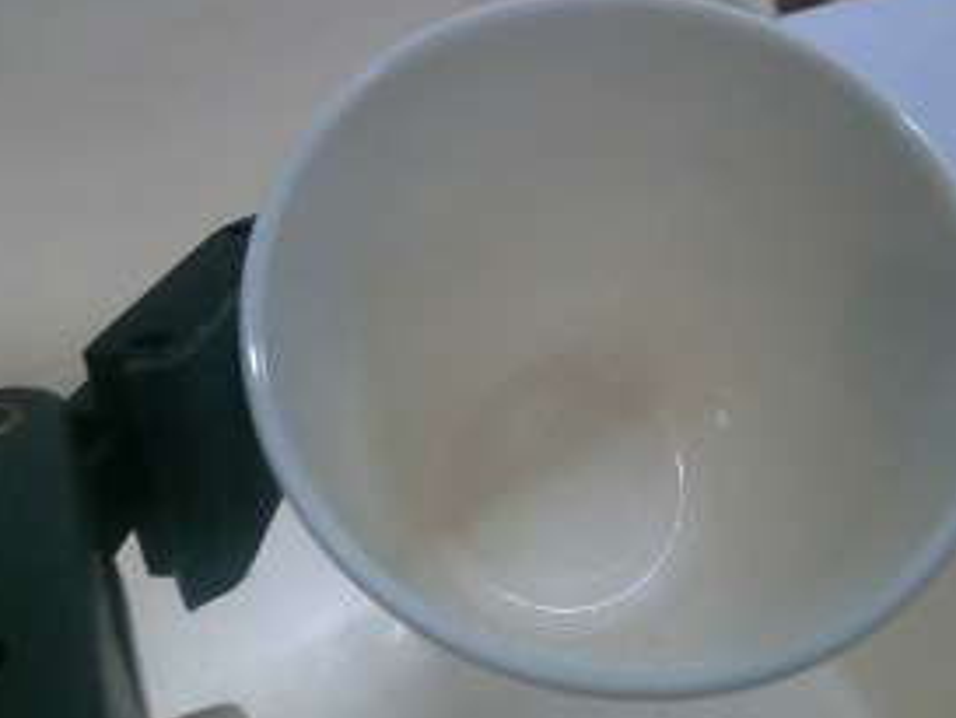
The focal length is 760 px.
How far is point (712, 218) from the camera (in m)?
0.11
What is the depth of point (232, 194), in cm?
22.3
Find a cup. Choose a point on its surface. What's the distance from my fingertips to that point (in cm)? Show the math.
Where the fingertips would meet: at (583, 293), depth ~ 10.8 cm
Cup: at (632, 341), depth ~ 13.6 cm
Ahead = object depth - fingertip depth = 13.6 - 10.8 = 2.8 cm
Right of the fingertips ~ 1.0 cm
Down from the fingertips ~ 0.7 cm
Straight-line distance = sqrt(ahead**2 + right**2 + down**2) = sqrt(2.8**2 + 1.0**2 + 0.7**2) = 3.1 cm
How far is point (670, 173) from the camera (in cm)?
10.9
